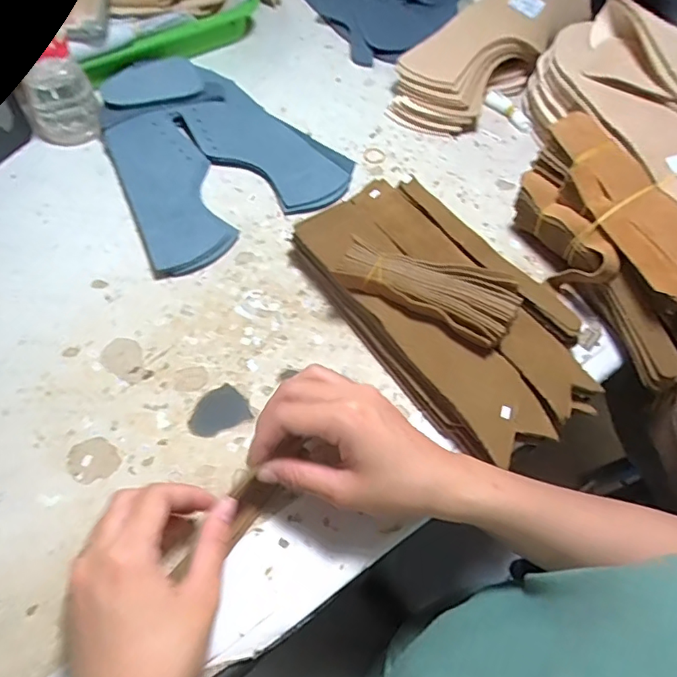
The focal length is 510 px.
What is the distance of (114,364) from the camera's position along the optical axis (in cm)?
38.7

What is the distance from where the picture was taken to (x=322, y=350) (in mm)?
401

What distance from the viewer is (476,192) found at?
0.487 m

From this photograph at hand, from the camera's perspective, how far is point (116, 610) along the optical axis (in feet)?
0.780

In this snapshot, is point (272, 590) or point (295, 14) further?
point (295, 14)

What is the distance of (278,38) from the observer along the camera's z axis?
2.043 ft

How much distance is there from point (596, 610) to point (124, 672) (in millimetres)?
211

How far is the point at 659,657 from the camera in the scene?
190mm

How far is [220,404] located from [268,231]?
0.558 feet

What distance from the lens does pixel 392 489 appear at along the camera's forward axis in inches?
11.35

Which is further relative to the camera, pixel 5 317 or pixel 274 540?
pixel 5 317

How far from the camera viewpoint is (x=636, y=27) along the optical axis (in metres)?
0.447

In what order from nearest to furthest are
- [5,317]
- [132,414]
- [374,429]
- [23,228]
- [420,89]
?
[374,429] → [132,414] → [5,317] → [23,228] → [420,89]

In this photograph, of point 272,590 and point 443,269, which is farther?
point 443,269

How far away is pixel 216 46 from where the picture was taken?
58.6cm

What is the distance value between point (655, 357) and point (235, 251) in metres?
0.341

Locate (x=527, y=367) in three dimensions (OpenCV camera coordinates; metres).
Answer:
(0.134, 0.020, 0.362)

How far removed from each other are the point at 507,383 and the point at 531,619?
145 mm

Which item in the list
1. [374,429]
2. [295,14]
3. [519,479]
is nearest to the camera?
[374,429]

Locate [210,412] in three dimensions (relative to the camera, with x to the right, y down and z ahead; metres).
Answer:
(-0.093, 0.054, 0.370)

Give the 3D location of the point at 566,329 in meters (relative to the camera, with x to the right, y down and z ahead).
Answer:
(0.168, -0.007, 0.378)

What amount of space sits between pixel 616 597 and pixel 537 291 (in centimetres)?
22.4

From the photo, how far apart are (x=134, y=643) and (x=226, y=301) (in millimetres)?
254
